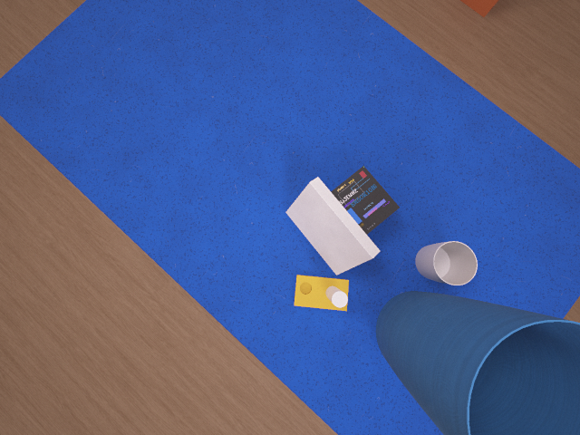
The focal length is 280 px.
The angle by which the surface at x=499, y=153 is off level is 0°.
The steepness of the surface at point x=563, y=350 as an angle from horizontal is 90°.
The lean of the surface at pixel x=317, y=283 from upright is 90°.
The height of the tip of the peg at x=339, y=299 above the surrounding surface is 2.5 in.
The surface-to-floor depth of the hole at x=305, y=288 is 0.3 in.
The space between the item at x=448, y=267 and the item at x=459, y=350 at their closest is 0.6 in.
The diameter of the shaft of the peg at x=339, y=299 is 0.8 in.
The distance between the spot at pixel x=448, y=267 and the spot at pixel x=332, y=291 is 7.7 in.
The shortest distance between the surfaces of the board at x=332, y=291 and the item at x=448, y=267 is 4.3 in.
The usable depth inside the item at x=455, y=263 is 2.3 in.
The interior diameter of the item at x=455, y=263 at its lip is 2.2 in.
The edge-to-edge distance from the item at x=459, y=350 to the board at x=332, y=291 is 1.9 in.
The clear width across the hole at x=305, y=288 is 0.7 in.
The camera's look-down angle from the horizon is 82°.
